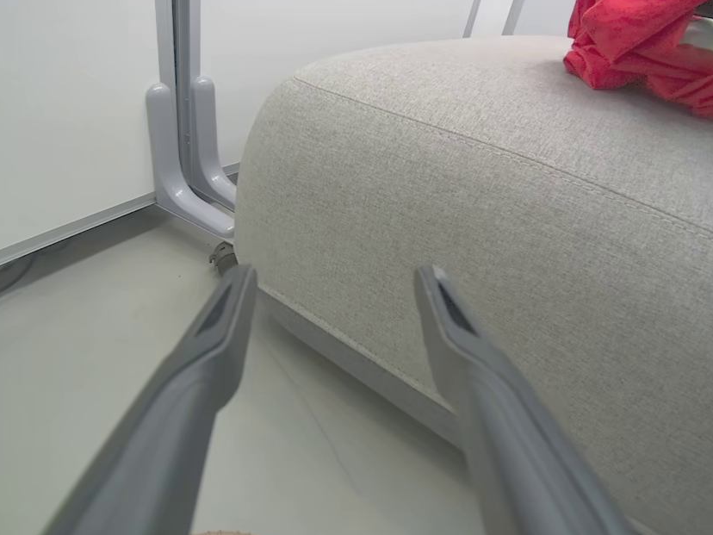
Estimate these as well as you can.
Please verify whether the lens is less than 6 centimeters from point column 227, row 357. No.
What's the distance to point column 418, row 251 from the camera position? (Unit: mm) 325 millimeters.
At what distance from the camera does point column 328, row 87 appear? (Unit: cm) Roughly 35.7 centimeters.
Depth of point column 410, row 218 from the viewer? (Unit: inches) Maybe 12.5 inches.
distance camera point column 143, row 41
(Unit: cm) Roughly 52.2 centimeters.
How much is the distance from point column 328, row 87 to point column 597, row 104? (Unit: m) Just about 0.217 meters.
